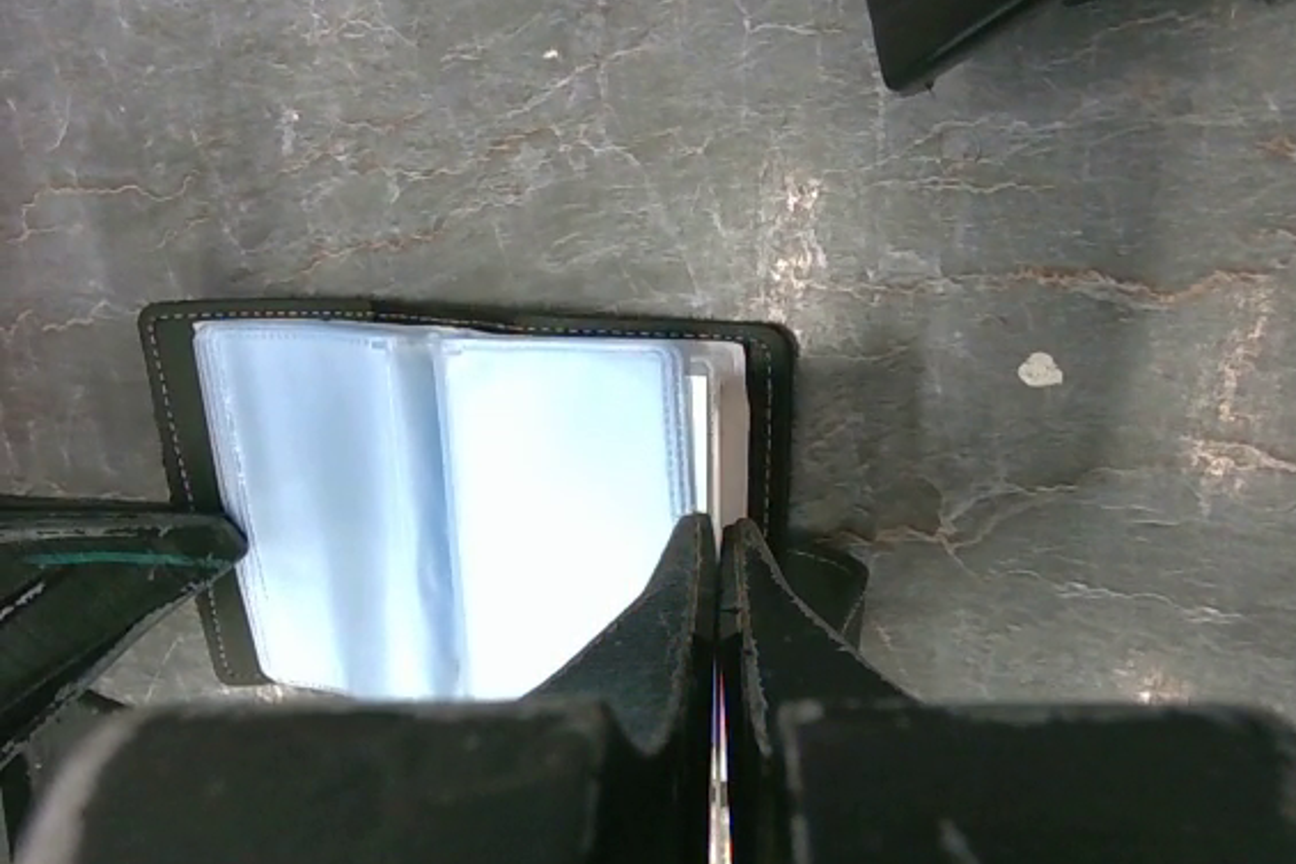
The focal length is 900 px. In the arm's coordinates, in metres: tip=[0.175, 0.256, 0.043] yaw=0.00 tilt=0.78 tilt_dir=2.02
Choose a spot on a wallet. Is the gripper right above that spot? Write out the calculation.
Wallet: pixel (455, 487)
Spot straight below the gripper: (780, 494)
Gap right in the image: about -0.074 m
Gap up in the image: about -0.005 m
Image right, in the arm's axes = (cos(yaw), sin(yaw)) = (cos(0.00), sin(0.00)) = (1.000, 0.000)
Image up, in the arm's axes = (-sin(yaw), cos(yaw)) = (0.000, 1.000)
Move = gap right * image right + gap up * image up = -0.074 * (1.000, 0.000) + (-0.005) * (0.000, 1.000) = (-0.074, -0.005) m
Goal = tip + move = (0.175, 0.256) + (-0.074, -0.005) = (0.101, 0.251) m
Distance to move = sqrt((-0.074)^2 + (-0.005)^2) = 0.074 m
Lined up (within 0.02 m)? 0.074 >= 0.02, so no
